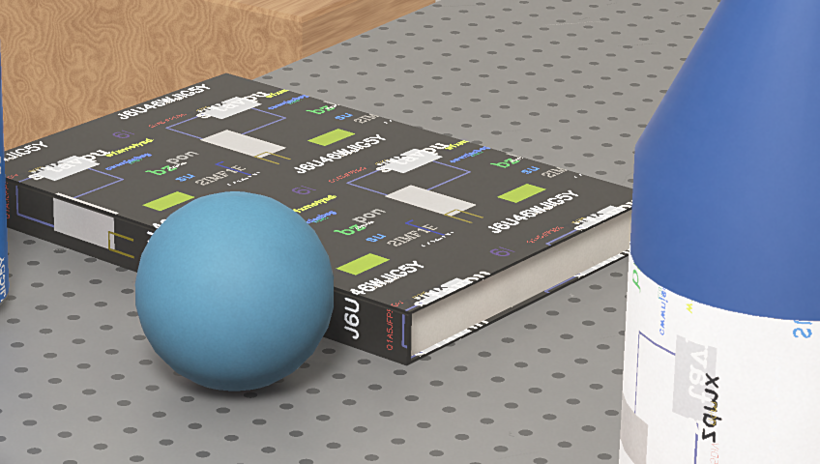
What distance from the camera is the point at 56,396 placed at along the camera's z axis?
2.717 ft

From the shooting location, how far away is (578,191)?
0.941 metres

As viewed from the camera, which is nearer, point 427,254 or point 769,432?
point 769,432

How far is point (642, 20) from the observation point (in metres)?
1.170

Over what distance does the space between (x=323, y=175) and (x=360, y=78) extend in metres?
0.151

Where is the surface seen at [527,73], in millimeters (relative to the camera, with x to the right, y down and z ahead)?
(45, -60, 1105)

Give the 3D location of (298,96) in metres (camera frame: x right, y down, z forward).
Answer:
(-0.039, -0.048, 1.024)

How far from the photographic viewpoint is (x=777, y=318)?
56.5cm

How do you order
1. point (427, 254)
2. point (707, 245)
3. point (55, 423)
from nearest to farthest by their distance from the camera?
1. point (707, 245)
2. point (55, 423)
3. point (427, 254)

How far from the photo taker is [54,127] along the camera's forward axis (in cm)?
272.5

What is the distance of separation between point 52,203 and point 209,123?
8.4cm

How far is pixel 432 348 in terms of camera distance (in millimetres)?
862

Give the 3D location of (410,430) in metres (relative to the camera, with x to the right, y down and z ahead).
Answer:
(0.000, 0.055, 0.812)

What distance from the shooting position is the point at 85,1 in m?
2.655

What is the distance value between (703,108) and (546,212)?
0.355 meters

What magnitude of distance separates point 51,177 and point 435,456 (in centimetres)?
20.8

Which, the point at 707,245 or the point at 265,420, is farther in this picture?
the point at 265,420

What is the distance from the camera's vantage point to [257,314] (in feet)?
2.633

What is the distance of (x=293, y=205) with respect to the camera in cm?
92.5

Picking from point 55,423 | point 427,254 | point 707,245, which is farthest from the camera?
point 427,254

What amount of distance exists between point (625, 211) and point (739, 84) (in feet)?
1.192

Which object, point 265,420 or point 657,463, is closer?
point 657,463

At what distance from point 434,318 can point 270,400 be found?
0.062m
